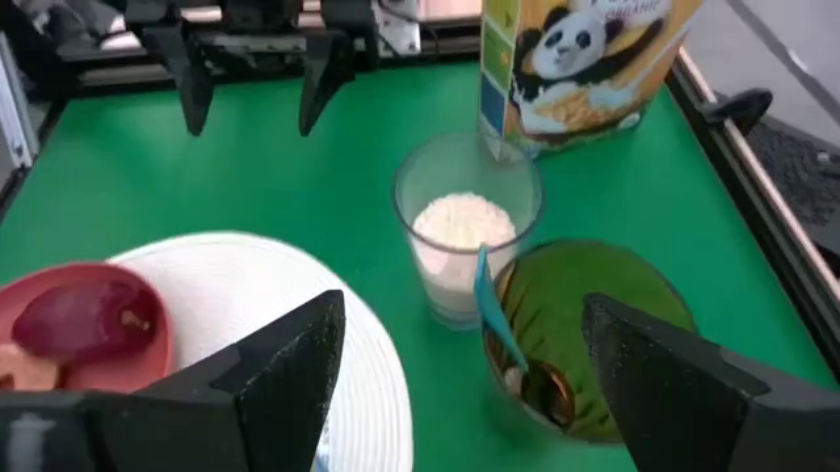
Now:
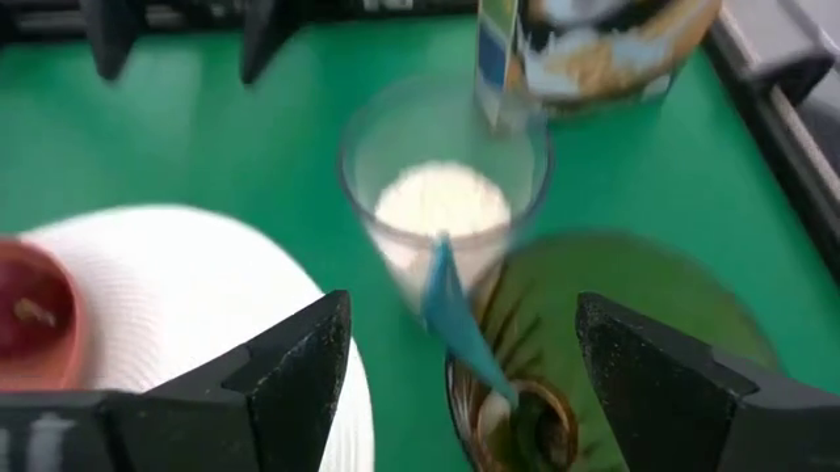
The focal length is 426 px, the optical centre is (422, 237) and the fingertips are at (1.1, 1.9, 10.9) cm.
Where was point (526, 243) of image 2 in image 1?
[530, 251]
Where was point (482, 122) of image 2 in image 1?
[487, 156]
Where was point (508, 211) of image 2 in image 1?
[513, 227]
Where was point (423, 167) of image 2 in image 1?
[447, 198]
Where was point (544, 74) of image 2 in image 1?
[535, 117]
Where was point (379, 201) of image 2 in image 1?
[416, 223]
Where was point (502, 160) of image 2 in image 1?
[505, 185]
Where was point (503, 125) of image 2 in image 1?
[504, 157]
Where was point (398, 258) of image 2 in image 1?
[432, 268]
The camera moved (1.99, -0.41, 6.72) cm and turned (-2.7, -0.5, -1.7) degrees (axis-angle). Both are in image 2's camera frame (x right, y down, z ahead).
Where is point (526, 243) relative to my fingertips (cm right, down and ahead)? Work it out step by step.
In image 1: (530, 251)
Lens distortion: small
With the camera's turn undone = (530, 251) rotated by (2.7, 0.5, 1.7) degrees = (534, 234)
Parallax in y = 234 - 243 = -9 px, too small to triangulate
Depth ≈ 15.4 cm
Right of the camera = (x - centre x) * depth / focal length = (526 - 422) * 15.4 / 426 = 3.8 cm
Down from the camera = (y - centre y) * depth / focal length = (243 - 237) * 15.4 / 426 = 0.2 cm
Offset = (right, down, depth) - fingertips = (3.8, 0.2, 15.4) - (1.1, 1.9, 10.9) = (2.7, -1.7, 4.5) cm
Between the fingers? no
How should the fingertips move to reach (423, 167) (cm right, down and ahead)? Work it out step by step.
In image 1: (447, 198)
Lens distortion: small
With the camera's turn undone = (447, 198) rotated by (2.7, 0.5, 1.7) degrees = (452, 178)
Parallax in x = 452 - 423 = 29 px
Pixels from centre = 452 - 422 = 30 px
Depth = (focal length * move right - pixels from centre * move ahead) / parallax = (426 * 1.99 - 30 * 6.72) / 29 = (847.74 - 201.6) / 29 = 646.14 / 29 = 22.3 cm
Right of the camera = (x - centre x) * depth / focal length = (423 - 422) * 22.3 / 426 = 0.1 cm
Down from the camera = (y - centre y) * depth / focal length = (167 - 237) * 22.3 / 426 = -3.7 cm
Offset = (right, down, depth) - fingertips = (0.1, -3.7, 22.3) - (1.1, 1.9, 10.9) = (-1.0, -5.6, 11.4) cm
Between the fingers? no
